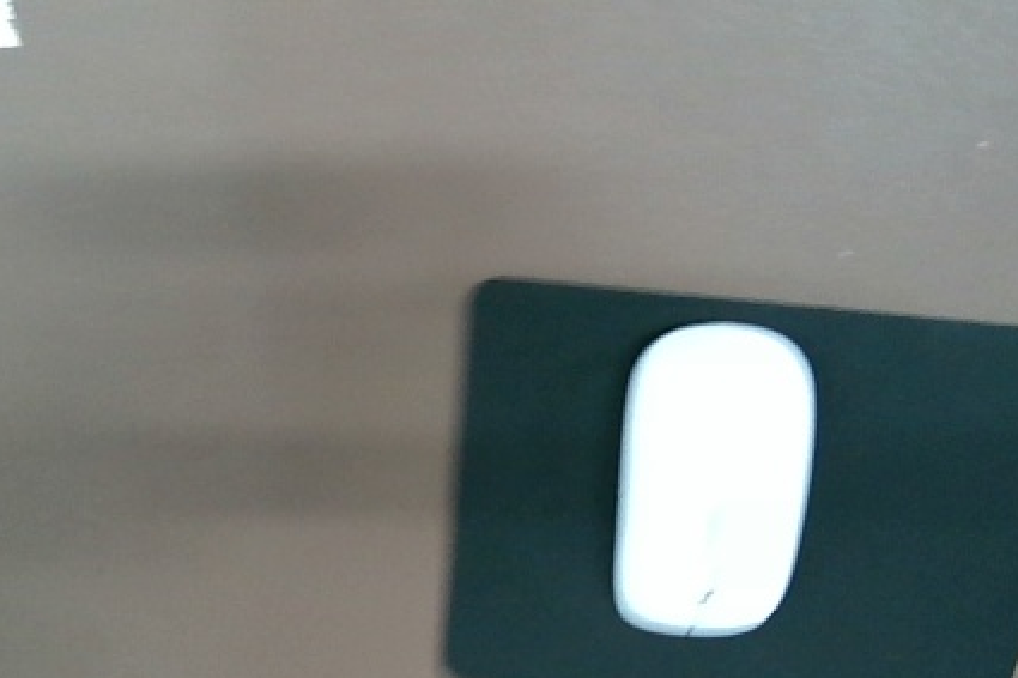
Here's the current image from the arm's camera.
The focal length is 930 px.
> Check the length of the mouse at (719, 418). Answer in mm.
110
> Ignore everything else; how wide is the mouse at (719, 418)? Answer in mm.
61
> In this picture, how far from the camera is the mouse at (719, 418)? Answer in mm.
294
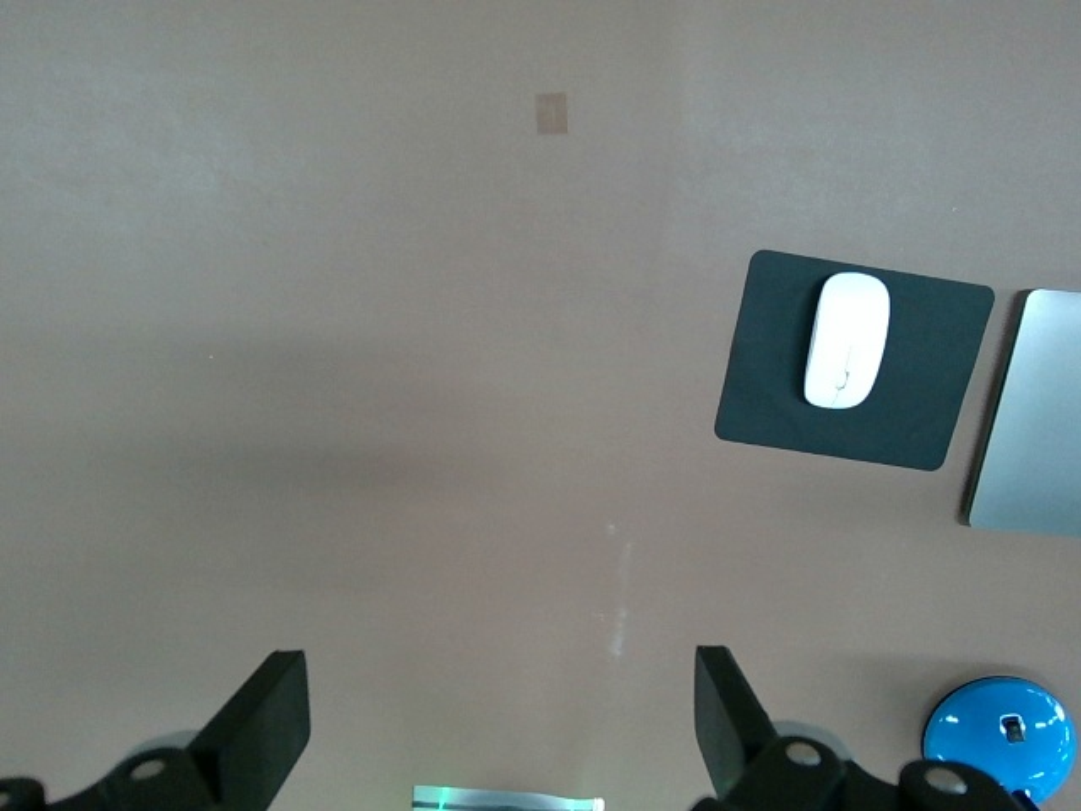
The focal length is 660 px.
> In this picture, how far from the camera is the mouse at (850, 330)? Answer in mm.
523
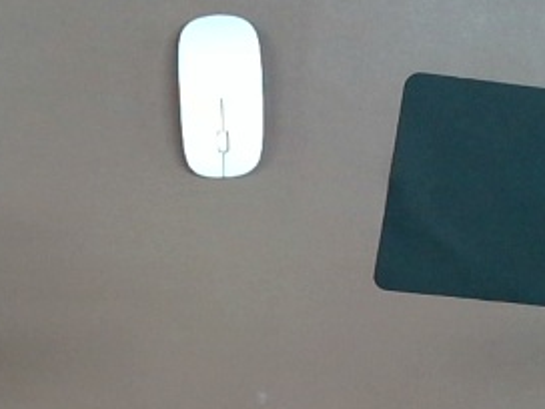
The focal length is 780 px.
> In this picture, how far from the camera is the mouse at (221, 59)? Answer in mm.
537
